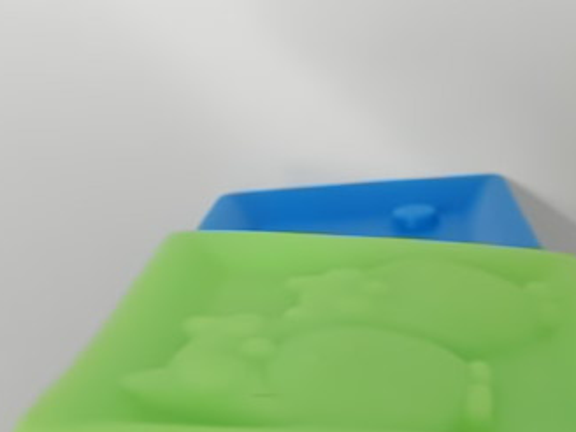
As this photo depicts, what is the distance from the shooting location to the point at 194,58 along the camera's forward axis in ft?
0.505

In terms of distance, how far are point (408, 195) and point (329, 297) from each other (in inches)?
2.38

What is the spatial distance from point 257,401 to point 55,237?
0.098 meters

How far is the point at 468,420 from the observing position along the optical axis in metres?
0.073

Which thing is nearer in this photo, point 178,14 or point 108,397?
point 108,397

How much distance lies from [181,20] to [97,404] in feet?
0.298

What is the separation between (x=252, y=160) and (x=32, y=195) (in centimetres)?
3.9

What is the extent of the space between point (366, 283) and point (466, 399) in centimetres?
2.2

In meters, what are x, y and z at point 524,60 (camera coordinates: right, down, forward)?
(0.040, -0.026, 0.148)

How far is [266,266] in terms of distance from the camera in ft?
0.325

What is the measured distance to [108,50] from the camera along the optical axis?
0.155 metres

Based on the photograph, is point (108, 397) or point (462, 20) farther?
point (462, 20)

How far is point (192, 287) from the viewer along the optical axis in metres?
0.094

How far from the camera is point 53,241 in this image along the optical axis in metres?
0.165

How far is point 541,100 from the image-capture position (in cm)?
15.0

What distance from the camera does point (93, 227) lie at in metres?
0.163

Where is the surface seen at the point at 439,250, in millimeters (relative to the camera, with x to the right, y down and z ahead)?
(17, 4, 101)

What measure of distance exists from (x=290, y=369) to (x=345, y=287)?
0.017 metres

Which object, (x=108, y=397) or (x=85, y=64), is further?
(x=85, y=64)

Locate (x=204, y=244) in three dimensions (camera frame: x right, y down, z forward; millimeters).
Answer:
(-10, 3, 104)

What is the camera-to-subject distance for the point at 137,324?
0.087m
